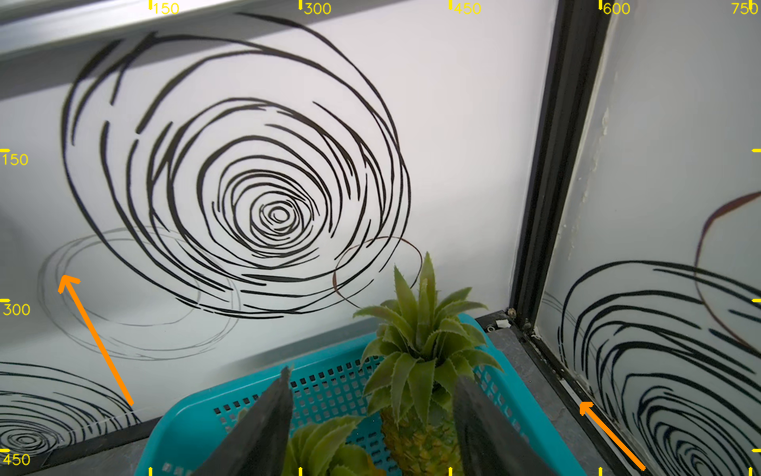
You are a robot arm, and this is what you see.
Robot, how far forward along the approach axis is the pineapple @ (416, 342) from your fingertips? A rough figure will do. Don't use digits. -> Eight centimetres.
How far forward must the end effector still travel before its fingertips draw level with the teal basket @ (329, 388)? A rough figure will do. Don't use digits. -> Fourteen centimetres.
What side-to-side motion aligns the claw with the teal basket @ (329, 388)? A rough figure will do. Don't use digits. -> Left: five centimetres.
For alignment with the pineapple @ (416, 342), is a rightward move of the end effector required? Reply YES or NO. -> YES.
